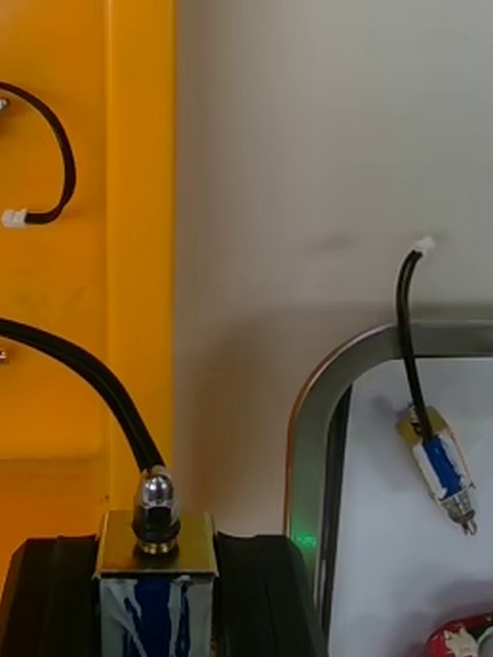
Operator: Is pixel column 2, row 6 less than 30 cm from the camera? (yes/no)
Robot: Yes.
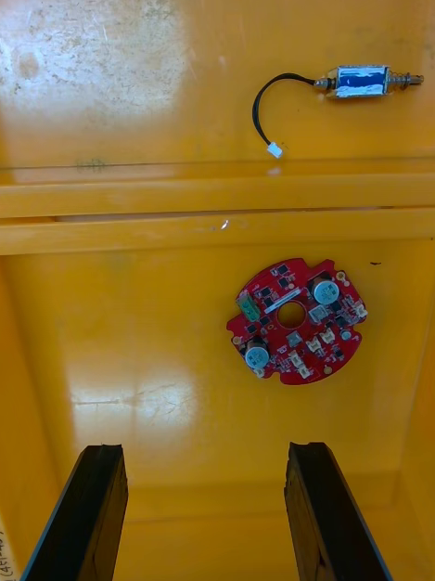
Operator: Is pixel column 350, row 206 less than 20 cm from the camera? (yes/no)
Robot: Yes.
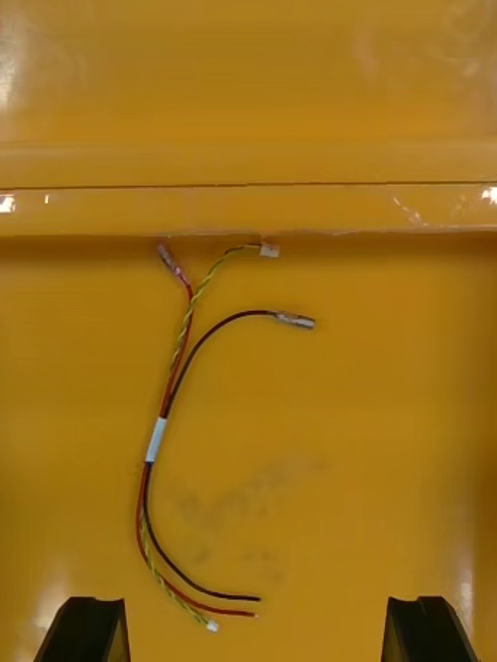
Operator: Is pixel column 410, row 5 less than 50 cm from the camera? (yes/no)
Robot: Yes.
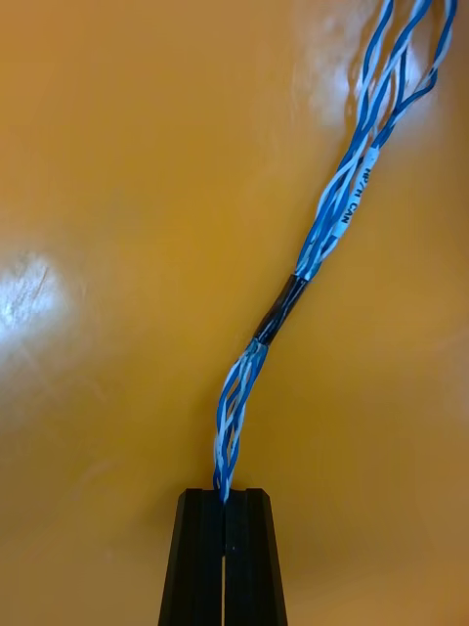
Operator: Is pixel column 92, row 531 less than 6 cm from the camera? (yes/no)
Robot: No.
